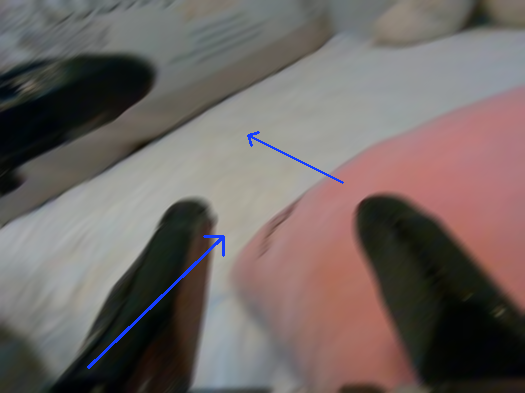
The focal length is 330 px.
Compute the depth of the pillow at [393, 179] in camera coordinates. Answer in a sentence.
The range from the camera to the pillow at [393, 179] is 7.9 inches.

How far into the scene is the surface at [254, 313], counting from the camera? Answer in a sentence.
In camera coordinates, the surface at [254, 313] has a depth of 12.0 inches.

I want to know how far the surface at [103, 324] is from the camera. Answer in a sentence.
As far as I can tell, the surface at [103, 324] is 2.4 inches from the camera.

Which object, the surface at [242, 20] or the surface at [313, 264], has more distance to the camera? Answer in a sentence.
Between the surface at [242, 20] and the surface at [313, 264], the greater distance from the camera belongs to the surface at [242, 20].

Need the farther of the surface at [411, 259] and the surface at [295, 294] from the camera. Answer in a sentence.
Of the pair the surface at [411, 259] and the surface at [295, 294], the one farther out is the surface at [295, 294].

